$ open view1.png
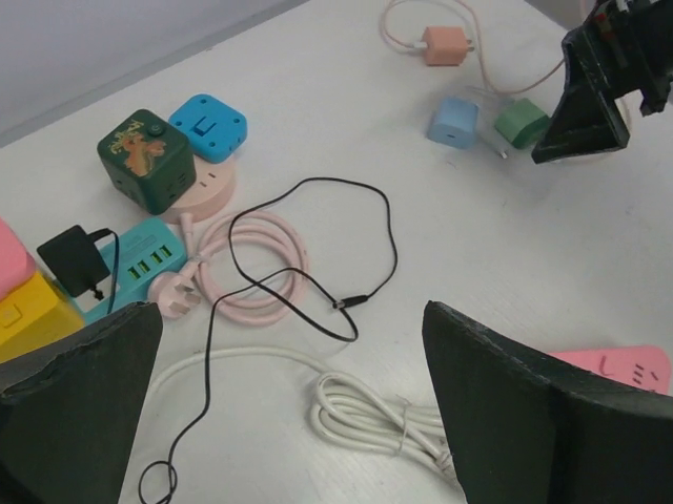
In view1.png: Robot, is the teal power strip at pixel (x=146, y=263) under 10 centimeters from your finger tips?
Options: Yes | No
No
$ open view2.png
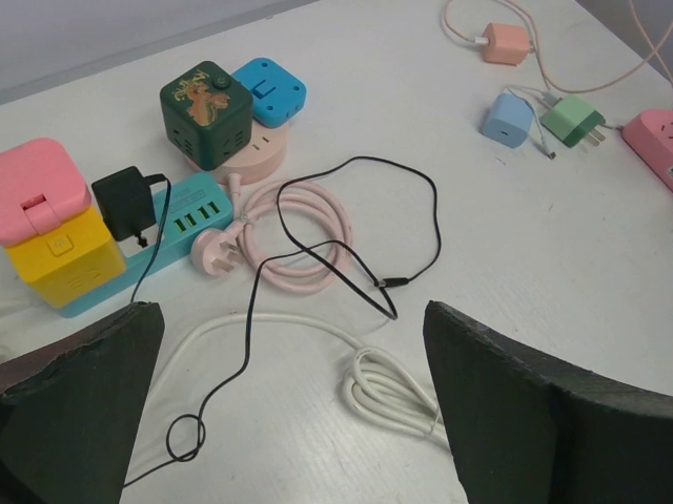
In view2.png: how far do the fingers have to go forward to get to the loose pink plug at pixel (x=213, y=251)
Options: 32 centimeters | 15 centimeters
15 centimeters
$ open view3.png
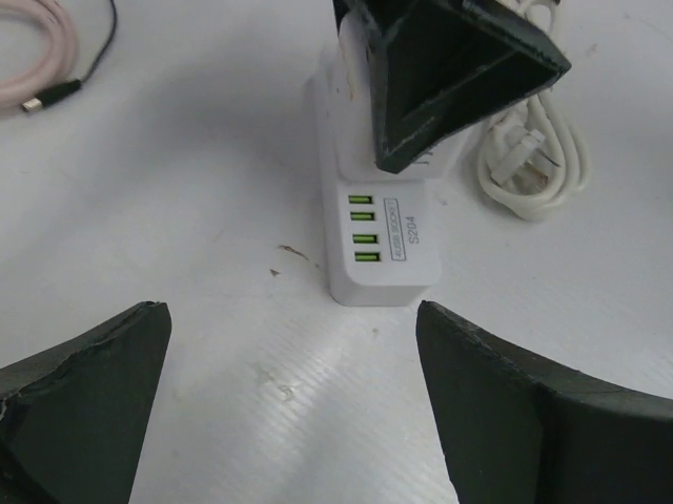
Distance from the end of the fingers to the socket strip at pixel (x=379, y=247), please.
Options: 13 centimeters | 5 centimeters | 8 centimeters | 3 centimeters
8 centimeters
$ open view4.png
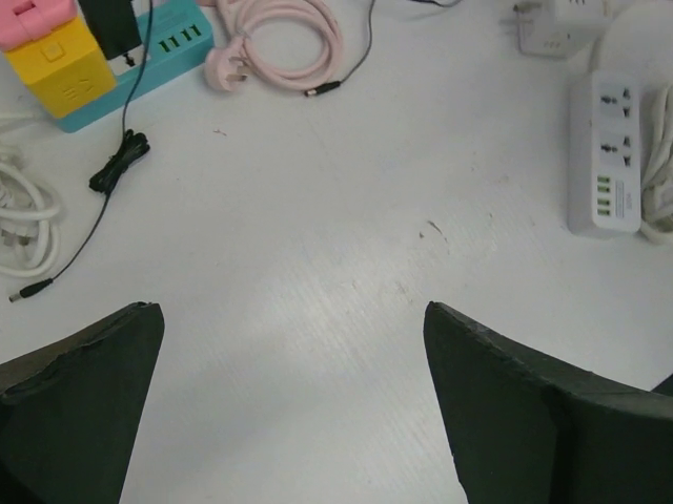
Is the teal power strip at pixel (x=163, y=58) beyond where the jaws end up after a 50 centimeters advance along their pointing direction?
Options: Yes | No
No
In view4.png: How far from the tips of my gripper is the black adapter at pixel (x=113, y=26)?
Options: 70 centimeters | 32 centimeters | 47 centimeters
32 centimeters
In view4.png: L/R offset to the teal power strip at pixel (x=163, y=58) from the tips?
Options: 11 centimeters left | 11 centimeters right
11 centimeters left
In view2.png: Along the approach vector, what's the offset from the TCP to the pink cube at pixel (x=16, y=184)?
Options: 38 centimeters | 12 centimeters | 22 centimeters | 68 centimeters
12 centimeters
